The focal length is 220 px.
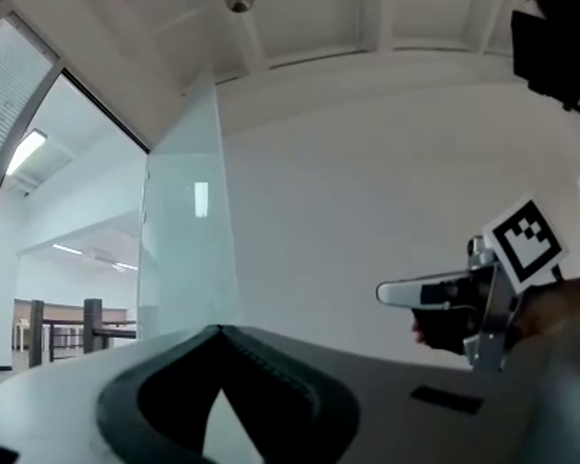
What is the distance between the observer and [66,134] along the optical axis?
1.755 meters

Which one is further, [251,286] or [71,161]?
[71,161]

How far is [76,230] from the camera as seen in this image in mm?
1756

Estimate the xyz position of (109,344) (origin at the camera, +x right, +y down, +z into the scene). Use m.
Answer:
(-1.595, 1.111, 1.431)

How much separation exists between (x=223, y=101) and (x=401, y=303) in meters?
2.438

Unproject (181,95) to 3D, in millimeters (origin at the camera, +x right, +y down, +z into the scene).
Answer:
(-1230, -1691, 2105)

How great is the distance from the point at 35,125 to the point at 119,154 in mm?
1447

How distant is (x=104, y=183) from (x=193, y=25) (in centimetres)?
206.9

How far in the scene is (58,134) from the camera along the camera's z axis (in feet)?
5.492

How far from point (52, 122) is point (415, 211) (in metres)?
4.045

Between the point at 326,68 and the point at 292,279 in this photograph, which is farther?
the point at 326,68

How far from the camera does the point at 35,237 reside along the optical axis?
5.845ft

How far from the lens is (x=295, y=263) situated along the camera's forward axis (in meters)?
1.338

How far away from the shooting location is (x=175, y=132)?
1072 mm

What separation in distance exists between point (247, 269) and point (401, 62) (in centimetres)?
266.0

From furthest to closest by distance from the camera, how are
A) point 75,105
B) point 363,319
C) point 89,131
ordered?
point 89,131 → point 75,105 → point 363,319

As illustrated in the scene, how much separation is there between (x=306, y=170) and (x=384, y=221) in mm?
609

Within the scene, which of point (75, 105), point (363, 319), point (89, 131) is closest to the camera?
point (363, 319)

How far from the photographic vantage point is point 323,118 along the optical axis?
1640 millimetres

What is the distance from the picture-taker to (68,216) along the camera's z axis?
1825 mm

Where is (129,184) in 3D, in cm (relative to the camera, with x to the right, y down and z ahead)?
(-167.9, -51.1, 184.0)

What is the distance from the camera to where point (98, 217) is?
1.772 metres

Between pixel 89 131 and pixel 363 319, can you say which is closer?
pixel 363 319
